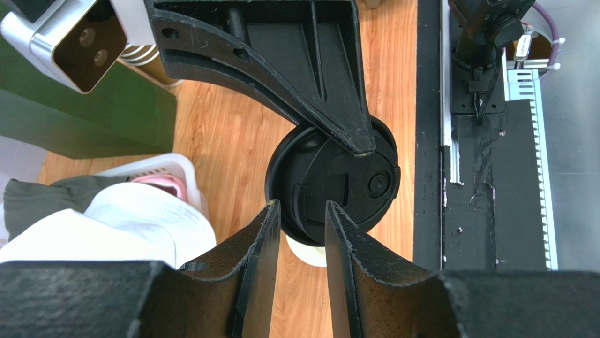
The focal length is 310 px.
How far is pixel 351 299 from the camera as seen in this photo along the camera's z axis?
0.224ft

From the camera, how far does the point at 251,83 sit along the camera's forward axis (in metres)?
0.163

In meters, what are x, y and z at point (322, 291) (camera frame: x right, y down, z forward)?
(0.026, 0.167, 0.423)

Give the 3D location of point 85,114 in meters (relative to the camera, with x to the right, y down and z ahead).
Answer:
(-0.271, -0.071, 0.373)

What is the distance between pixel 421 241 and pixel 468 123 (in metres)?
0.184

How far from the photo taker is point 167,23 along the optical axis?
5.07 inches

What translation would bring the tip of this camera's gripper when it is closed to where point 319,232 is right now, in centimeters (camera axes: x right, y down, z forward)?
(1.0, 1.6, 2.8)

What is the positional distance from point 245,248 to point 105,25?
143 millimetres

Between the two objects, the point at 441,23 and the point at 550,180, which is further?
the point at 441,23

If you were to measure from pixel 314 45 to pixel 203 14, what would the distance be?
5.4 cm

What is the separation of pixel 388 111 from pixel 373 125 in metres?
0.324

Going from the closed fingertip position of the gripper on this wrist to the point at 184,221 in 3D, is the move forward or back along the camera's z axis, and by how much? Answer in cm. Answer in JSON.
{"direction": "forward", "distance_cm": 19.1}

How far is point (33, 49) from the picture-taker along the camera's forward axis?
0.425ft

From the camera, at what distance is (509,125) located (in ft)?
1.384

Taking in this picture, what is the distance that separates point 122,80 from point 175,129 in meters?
0.131

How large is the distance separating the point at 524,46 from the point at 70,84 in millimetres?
552

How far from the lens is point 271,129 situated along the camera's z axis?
1.678 ft

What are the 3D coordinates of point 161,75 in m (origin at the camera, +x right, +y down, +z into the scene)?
(-0.254, -0.171, 0.540)

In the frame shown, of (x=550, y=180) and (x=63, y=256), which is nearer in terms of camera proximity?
(x=63, y=256)

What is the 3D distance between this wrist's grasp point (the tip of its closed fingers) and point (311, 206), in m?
0.021

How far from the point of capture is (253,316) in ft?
0.234

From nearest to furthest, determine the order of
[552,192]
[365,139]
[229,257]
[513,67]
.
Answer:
[229,257], [365,139], [552,192], [513,67]

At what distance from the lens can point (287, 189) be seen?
168mm

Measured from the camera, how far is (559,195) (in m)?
0.386

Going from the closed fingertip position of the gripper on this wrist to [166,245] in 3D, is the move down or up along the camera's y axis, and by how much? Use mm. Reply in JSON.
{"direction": "down", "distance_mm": 56}

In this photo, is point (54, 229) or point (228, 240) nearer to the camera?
point (228, 240)

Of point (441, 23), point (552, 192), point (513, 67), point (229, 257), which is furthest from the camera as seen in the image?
point (441, 23)
